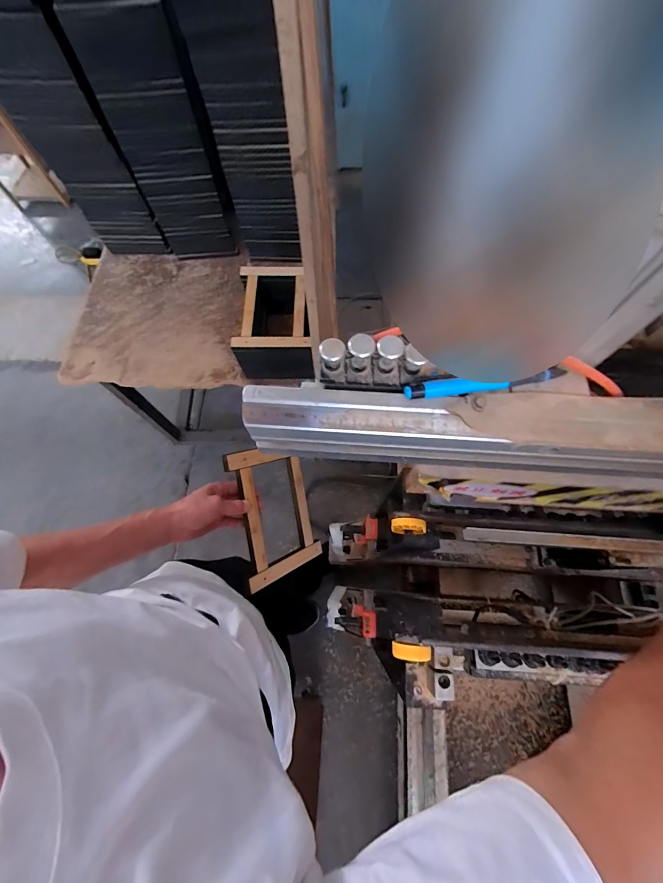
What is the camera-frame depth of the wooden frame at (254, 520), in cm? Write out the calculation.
Edge pixels: (251, 449), (279, 579)
True size across the line of sight: about 24.8 cm
Size in the image = sqrt((279 - 251)^2 + (579 - 449)^2) = 133 px
Focal length: about 350 px
Depth = focal length * true size / size in the image = 350 * 24.8 / 133 = 65.3 cm
